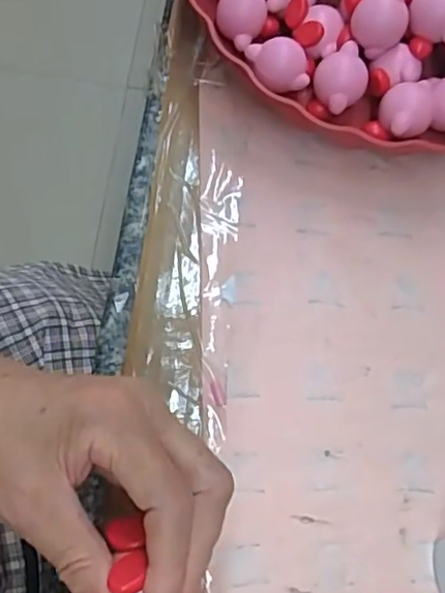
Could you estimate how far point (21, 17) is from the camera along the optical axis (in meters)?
1.851

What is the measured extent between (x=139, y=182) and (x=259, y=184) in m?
0.068

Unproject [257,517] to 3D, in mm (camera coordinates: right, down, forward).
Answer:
(16, 108, 302)

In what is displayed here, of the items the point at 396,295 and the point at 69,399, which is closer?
the point at 69,399

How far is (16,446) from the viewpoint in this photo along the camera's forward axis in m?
0.220

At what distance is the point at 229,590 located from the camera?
0.292m

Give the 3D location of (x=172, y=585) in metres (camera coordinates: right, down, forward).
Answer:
(-0.018, 0.100, 0.213)

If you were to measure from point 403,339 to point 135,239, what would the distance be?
0.155 meters

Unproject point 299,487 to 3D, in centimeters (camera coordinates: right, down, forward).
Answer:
(3.7, 9.5, 30.8)

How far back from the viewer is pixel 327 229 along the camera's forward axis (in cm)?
34.8

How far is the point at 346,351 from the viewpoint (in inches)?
13.03

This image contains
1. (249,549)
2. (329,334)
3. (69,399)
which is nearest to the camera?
(69,399)

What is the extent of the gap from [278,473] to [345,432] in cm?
4.0

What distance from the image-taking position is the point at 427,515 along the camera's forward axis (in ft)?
1.028

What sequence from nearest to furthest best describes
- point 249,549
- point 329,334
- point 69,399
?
point 69,399 < point 249,549 < point 329,334

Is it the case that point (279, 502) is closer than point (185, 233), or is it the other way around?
point (279, 502)

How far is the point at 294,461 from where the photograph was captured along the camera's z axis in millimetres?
312

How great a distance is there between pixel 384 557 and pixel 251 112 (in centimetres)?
24.8

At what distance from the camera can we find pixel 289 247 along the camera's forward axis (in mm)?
342

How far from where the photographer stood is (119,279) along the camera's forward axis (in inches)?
13.08

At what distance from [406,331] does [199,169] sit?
0.144m

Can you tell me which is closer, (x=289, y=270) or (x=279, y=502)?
(x=279, y=502)

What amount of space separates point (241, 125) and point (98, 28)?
1708 millimetres
